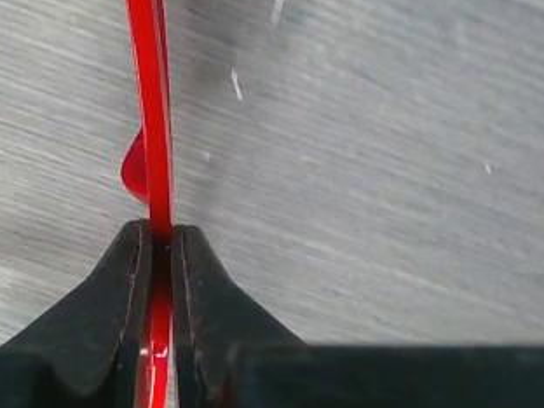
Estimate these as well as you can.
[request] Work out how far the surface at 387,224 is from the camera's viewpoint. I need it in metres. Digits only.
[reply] 0.201
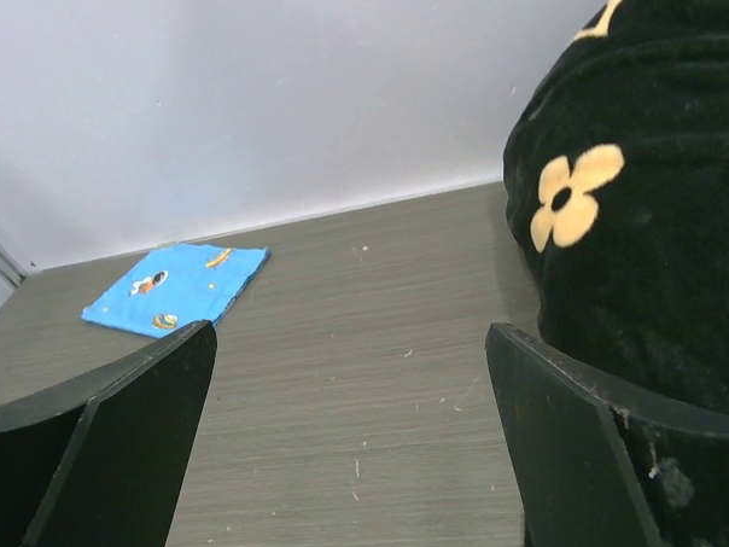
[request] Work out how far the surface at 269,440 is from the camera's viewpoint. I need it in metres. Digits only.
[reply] 0.488
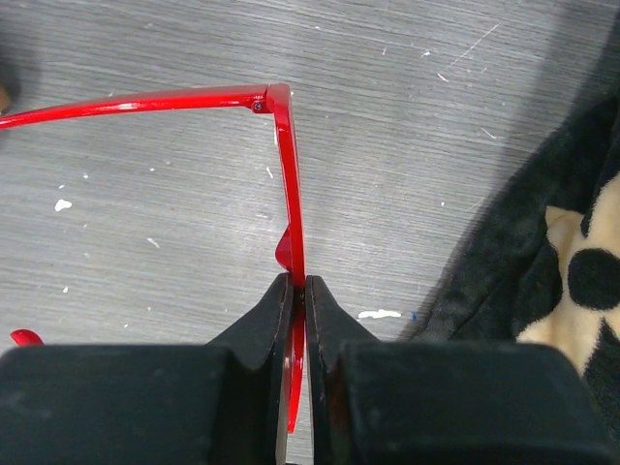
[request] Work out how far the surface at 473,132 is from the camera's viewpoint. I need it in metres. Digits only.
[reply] 0.247
